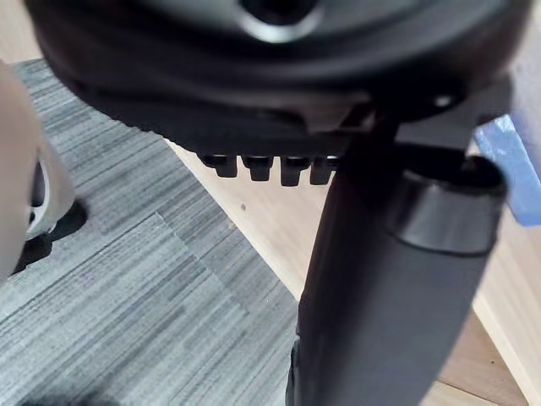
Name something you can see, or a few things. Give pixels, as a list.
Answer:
- blue folder [512, 161]

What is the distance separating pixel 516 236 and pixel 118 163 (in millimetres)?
646

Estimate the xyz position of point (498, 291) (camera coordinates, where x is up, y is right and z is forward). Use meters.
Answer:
(-0.079, 0.223, 0.255)

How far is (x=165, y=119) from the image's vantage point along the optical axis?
0.053 m

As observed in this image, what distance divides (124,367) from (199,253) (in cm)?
24.9

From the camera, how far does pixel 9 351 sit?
40.3 centimetres

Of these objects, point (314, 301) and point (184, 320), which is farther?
point (184, 320)

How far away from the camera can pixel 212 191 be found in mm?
563

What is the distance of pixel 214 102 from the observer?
4.6 cm

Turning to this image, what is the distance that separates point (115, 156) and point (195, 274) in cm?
28.8

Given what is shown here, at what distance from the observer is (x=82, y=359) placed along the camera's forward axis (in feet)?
1.468

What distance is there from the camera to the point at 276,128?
5.4cm

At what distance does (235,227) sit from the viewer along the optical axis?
0.596m

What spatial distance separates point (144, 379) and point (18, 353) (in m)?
0.212

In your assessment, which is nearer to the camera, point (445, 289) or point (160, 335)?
point (445, 289)

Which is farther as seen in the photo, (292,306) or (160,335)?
(292,306)

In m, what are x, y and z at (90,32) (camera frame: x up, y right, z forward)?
(0.029, -0.031, 0.040)

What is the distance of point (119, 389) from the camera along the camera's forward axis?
0.466m
